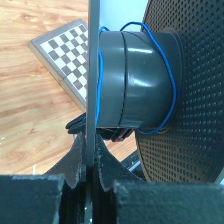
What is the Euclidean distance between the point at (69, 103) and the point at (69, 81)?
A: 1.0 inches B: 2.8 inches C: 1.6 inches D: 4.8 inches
B
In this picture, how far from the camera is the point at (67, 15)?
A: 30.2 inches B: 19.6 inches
A
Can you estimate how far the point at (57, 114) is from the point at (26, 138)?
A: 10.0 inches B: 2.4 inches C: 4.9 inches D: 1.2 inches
C
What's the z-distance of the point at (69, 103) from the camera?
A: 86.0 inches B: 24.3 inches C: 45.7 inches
B
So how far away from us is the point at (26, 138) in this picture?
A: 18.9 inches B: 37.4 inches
A
